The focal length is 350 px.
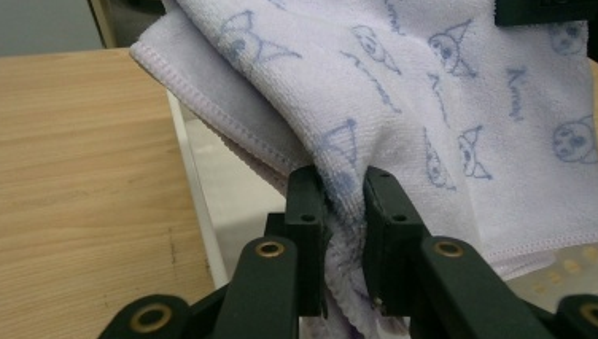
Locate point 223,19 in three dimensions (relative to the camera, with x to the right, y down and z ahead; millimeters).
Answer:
(-21, -42, 97)

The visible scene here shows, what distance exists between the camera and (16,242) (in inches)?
9.20

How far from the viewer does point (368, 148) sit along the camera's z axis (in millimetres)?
99

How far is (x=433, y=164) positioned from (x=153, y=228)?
0.202 m

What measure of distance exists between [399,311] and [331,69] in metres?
0.070

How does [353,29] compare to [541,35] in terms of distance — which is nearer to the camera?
[353,29]

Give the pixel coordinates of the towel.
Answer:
(411, 120)

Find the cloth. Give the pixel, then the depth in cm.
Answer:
(347,193), 9.3 cm

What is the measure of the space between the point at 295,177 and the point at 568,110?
0.541 feet

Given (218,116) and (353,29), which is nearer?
(218,116)

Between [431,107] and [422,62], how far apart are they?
2.5cm

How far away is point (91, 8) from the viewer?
3.781ft

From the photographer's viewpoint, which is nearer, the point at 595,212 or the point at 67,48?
the point at 595,212

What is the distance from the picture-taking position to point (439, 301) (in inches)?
2.42

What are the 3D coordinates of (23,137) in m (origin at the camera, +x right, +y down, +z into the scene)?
(-0.236, -0.027, 0.297)

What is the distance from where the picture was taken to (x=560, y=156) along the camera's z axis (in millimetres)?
179

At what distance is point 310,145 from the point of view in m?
0.093

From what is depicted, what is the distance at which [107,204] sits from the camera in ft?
0.858

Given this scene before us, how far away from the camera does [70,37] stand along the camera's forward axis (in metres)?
1.176
